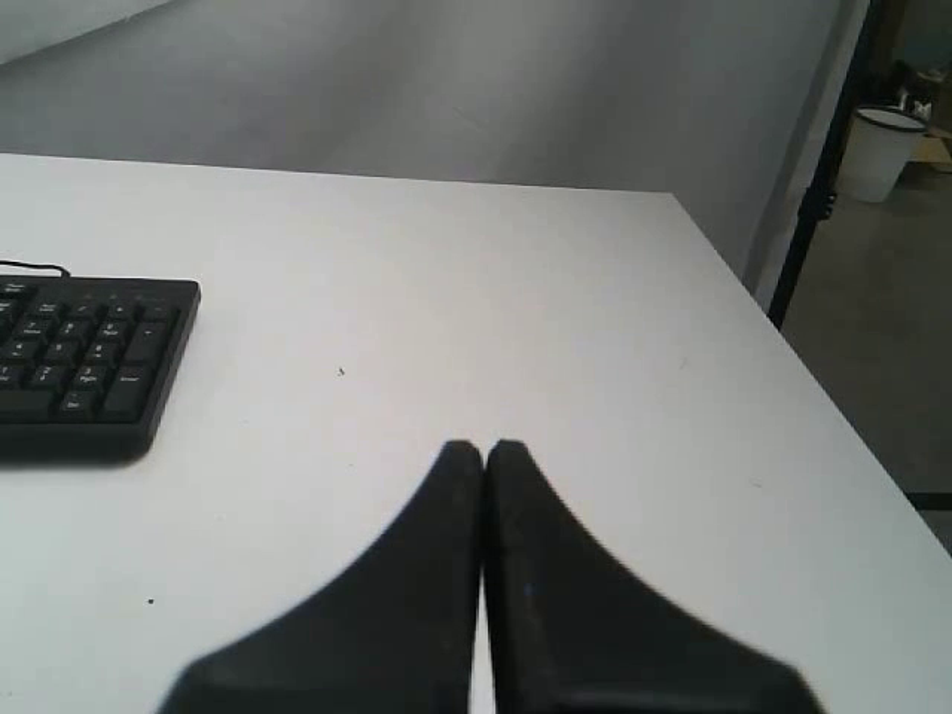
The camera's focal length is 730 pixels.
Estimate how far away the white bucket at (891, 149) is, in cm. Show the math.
Physical size: about 41.5 cm
Opposite edges: (868, 201), (893, 108)
Size in pixels = sqrt((893 - 868)^2 + (201 - 108)^2) = 96 px
Distance from the camera = focal length * physical size / size in pixels = 730 * 41.5 / 96 = 315.6 cm
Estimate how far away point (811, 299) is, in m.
2.19
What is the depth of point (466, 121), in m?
0.86
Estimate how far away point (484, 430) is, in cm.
39.9
